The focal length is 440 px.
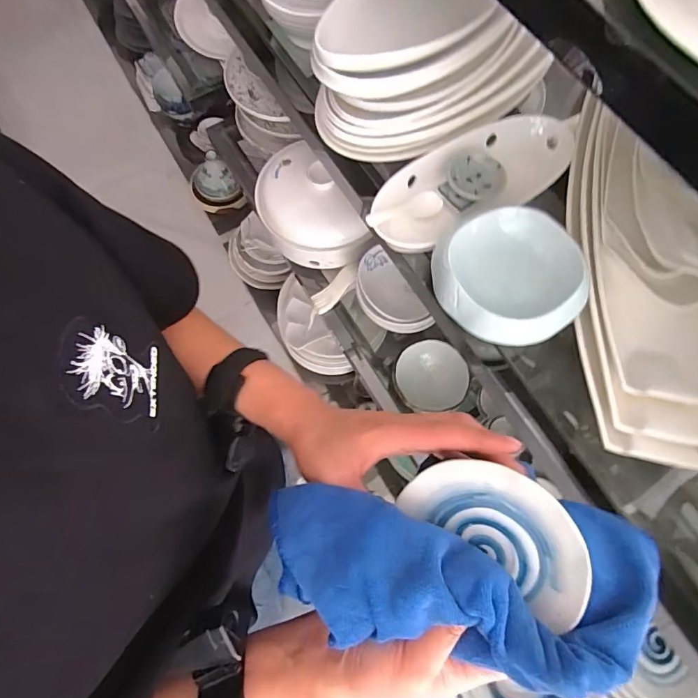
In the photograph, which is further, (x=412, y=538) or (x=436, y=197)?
(x=436, y=197)

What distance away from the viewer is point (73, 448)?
8.39 inches

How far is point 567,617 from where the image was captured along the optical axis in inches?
10.23

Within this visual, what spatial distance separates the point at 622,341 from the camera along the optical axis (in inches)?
22.55

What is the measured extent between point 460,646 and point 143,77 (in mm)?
2350

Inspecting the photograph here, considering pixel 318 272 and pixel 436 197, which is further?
pixel 318 272

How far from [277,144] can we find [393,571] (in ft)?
3.432

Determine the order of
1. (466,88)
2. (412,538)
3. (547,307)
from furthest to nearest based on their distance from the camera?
(466,88) → (547,307) → (412,538)

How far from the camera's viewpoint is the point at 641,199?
0.537 m

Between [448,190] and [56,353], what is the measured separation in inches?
22.42

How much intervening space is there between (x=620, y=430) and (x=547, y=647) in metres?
0.344

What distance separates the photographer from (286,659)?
30.6cm

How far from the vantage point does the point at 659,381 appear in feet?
1.767

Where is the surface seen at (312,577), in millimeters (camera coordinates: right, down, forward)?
(-22, 136, 262)

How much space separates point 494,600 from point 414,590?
0.150 feet

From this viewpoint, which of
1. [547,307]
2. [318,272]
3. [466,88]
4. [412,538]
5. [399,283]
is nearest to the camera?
[412,538]

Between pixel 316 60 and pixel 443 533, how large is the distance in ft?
1.874

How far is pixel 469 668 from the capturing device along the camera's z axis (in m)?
0.281

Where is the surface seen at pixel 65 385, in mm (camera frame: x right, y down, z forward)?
(-139, 18, 214)

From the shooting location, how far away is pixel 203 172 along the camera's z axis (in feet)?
5.326

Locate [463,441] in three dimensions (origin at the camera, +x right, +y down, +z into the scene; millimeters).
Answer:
(73, 59, 278)

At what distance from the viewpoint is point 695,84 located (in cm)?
30.7

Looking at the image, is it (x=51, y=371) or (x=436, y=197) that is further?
(x=436, y=197)
